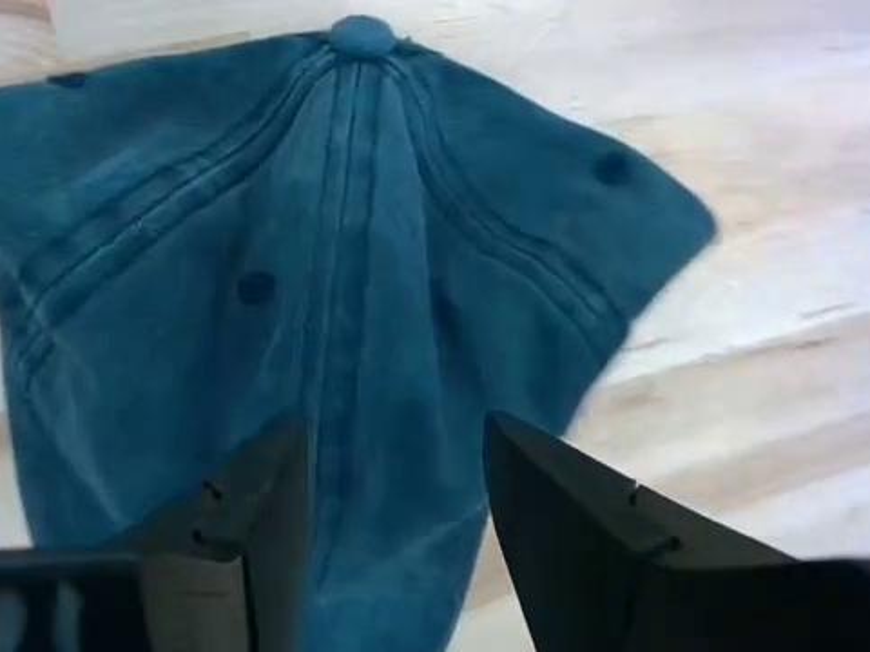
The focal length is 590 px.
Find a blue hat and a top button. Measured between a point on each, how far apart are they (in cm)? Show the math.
Blue hat: pixel (296, 227), depth ≈ 16.3 cm
Top button: pixel (365, 38), depth ≈ 17.1 cm
Gap in the image plane ≈ 6.0 cm
Depth gap = 17.1 − 16.3 = 0.8 cm
Distance = √(gap in the image plane² + depth gap²) = √(6.0² + 0.8²) = 6.1 cm
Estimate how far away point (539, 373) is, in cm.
18.2
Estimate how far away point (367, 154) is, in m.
0.17
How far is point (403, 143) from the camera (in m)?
0.17
